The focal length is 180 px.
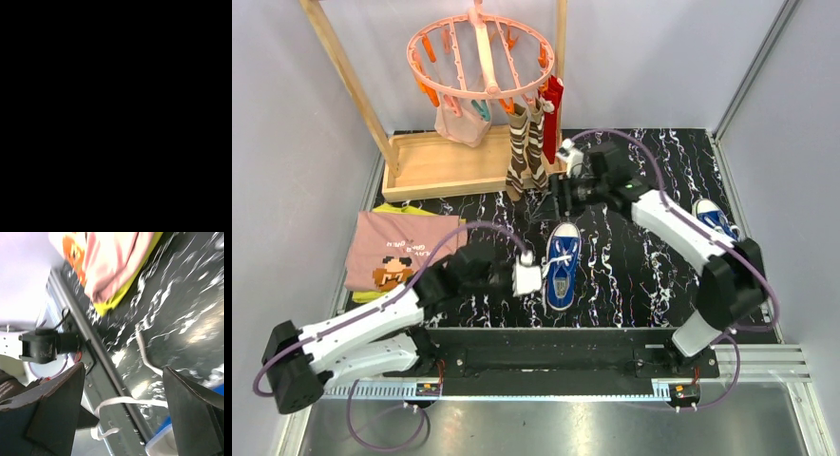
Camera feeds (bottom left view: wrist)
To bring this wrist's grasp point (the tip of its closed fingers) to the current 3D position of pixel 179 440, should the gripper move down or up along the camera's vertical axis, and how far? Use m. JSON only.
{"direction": "down", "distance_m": 0.035}

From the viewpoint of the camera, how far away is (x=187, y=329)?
0.287 m

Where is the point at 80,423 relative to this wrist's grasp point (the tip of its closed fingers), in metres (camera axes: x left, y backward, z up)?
(0.051, -0.104, -0.089)

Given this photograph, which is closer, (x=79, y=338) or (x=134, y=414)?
(x=134, y=414)

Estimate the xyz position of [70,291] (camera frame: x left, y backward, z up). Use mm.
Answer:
(129, -579, 162)

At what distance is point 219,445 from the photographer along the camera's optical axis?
0.202 ft

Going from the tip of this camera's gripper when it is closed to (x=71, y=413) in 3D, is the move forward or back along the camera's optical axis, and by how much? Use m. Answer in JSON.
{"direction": "back", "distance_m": 0.034}

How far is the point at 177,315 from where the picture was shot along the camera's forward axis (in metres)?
0.299

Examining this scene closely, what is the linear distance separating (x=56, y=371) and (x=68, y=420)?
57.7cm

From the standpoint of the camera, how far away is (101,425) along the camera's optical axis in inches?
19.00

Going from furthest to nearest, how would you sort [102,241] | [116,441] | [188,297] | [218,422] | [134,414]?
[116,441] > [134,414] > [102,241] > [188,297] > [218,422]

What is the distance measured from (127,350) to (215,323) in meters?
0.190

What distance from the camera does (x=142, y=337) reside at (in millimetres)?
363

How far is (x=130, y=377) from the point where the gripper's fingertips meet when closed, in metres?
0.253

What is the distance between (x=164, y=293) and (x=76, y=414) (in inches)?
10.26

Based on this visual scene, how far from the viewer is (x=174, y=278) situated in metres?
0.300

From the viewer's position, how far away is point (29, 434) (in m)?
0.067

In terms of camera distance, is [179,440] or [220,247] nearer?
[179,440]

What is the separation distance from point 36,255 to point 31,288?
13.1 cm

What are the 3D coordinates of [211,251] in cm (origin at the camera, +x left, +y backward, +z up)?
(-14.4, -25.2, 13.2)

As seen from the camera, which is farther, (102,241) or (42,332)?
(42,332)

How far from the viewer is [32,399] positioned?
3.17 inches

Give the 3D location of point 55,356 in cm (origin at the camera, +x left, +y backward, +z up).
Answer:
(14.3, -47.2, -3.1)

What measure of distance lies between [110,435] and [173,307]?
0.341 metres

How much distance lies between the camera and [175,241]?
295 mm

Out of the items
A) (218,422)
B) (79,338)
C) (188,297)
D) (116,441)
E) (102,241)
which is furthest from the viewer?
(79,338)
